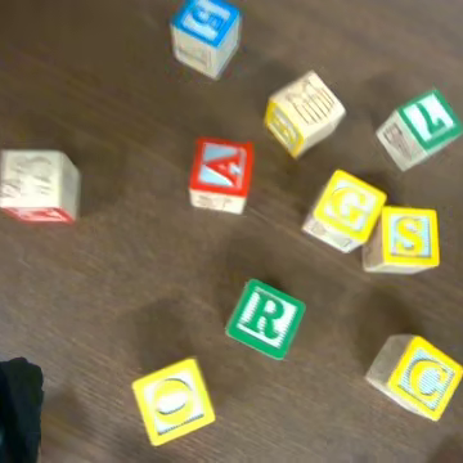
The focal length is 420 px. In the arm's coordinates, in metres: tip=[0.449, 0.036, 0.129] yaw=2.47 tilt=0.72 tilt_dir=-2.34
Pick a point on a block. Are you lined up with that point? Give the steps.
Block: pixel (171, 391)
Where the gripper would land if lowered vertically: (223, 358)
Offset right in the image: about -0.025 m
Offset up in the image: about -0.014 m
Image right, in the arm's axes = (cos(yaw), sin(yaw)) = (cos(2.47), sin(2.47)) = (-0.783, 0.622)
Image up, in the arm's axes = (-sin(yaw), cos(yaw)) = (-0.622, -0.783)
Move = offset right * image right + offset up * image up = -0.025 * (-0.783, 0.622) + (-0.014) * (-0.622, -0.783) = (0.028, -0.005) m
New position = tip + move = (0.449, 0.036) + (0.028, -0.005) = (0.477, 0.031) m
Distance to move = sqrt(0.028^2 + (-0.005)^2) = 0.028 m
Lined up (within 0.02 m)? 0.028 >= 0.02, so no
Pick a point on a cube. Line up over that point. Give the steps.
Cube: pixel (305, 109)
Where the gripper would land if lowered vertically: (223, 358)
Offset right in the image: about 0.041 m
Offset up in the image: about 0.133 m
Image right, in the arm's axes = (cos(yaw), sin(yaw)) = (cos(2.47), sin(2.47)) = (-0.783, 0.622)
Image up, in the arm's axes = (-sin(yaw), cos(yaw)) = (-0.622, -0.783)
Move = offset right * image right + offset up * image up = 0.041 * (-0.783, 0.622) + 0.133 * (-0.622, -0.783) = (-0.115, -0.079) m
New position = tip + move = (0.449, 0.036) + (-0.115, -0.079) = (0.334, -0.043) m
Distance to move = sqrt((-0.115)^2 + (-0.079)^2) = 0.140 m
Lined up before moving (within 0.02 m)? 0.140 >= 0.02, so no
